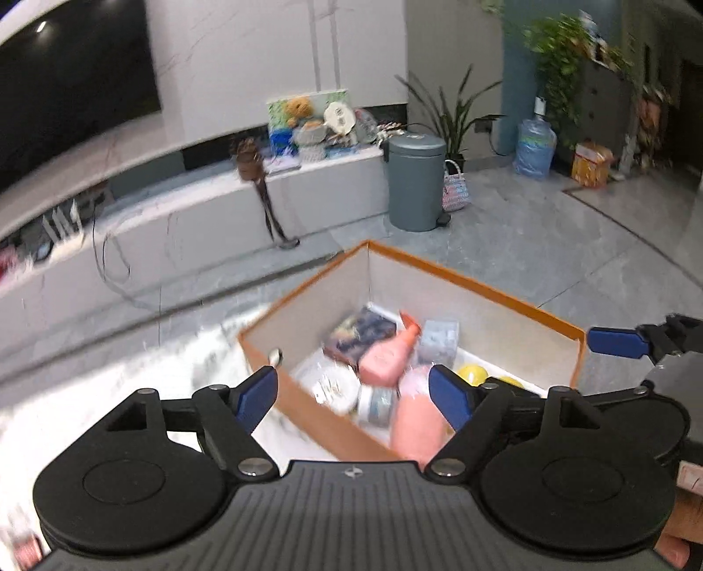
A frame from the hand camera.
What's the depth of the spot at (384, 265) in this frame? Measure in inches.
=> 16.9
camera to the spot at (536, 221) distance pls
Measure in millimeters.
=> 1479
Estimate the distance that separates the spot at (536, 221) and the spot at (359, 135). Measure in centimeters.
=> 99.4
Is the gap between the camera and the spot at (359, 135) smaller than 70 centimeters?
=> No
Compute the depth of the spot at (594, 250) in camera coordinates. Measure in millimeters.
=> 1261
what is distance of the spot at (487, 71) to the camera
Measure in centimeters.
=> 155.9
